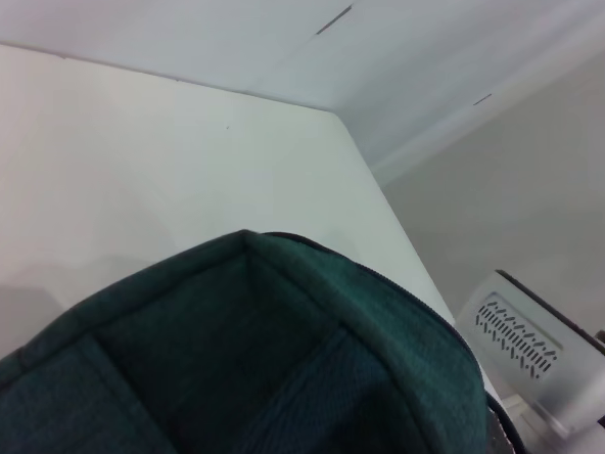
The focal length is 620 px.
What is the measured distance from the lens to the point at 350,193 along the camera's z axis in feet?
2.582

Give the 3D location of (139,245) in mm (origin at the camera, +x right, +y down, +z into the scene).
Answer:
(-113, 13, 432)

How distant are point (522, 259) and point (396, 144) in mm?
511

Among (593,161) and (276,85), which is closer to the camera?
(276,85)

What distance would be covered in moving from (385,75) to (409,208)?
0.798 meters

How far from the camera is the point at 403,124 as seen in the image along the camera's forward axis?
113.0 cm

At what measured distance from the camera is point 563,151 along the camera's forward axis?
1.455m

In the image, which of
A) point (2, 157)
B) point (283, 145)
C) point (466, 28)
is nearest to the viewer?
point (2, 157)

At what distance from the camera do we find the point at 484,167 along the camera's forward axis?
1519mm

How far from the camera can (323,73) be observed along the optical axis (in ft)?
2.390

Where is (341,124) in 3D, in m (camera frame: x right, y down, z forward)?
(0.056, -0.147, 0.890)

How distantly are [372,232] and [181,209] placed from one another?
1.158ft

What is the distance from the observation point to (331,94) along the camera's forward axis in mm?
812

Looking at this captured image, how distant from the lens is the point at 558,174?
1.469 metres

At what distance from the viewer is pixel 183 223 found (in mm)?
484

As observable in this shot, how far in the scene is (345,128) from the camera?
2.955ft

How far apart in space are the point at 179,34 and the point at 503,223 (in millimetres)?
1196

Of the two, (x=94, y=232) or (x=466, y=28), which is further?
(x=466, y=28)

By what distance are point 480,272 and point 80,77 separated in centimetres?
128.5

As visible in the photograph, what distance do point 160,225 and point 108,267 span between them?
0.070 m

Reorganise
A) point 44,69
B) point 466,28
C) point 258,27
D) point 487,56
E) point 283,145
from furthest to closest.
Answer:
1. point 487,56
2. point 466,28
3. point 283,145
4. point 258,27
5. point 44,69

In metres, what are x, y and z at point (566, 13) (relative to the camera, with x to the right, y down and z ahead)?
(0.406, -0.329, 0.967)

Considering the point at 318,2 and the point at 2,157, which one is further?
the point at 318,2
